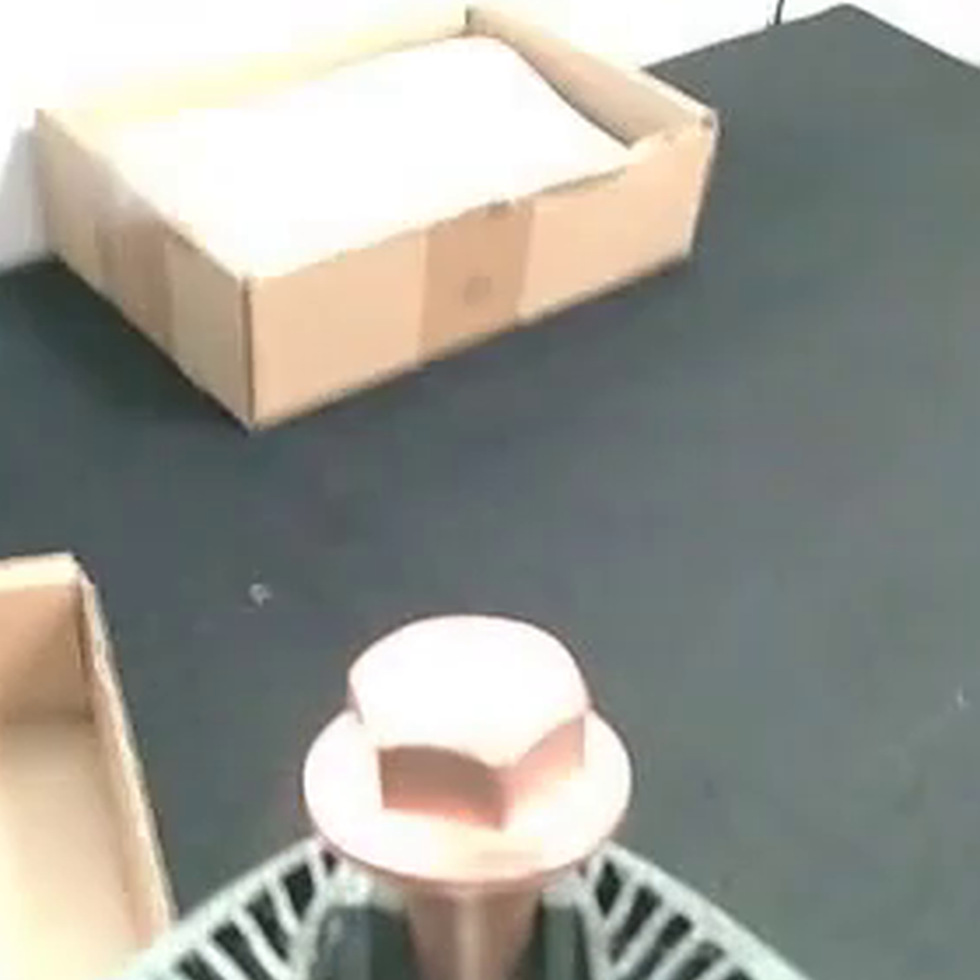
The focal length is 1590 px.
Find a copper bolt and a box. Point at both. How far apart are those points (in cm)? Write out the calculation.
Copper bolt: at (467, 778), depth ≈ 10.0 cm
Box: at (271, 348), depth ≈ 45.1 cm
Gap in the image plane ≈ 11.5 cm
Depth gap = 45.1 - 10.0 = 35.1 cm
Straight-line distance = √(gap in the image plane² + depth gap²) = √(11.5² + 35.1²) = 36.9 cm
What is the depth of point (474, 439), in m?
0.483
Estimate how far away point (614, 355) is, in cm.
53.0
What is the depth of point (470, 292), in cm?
50.0
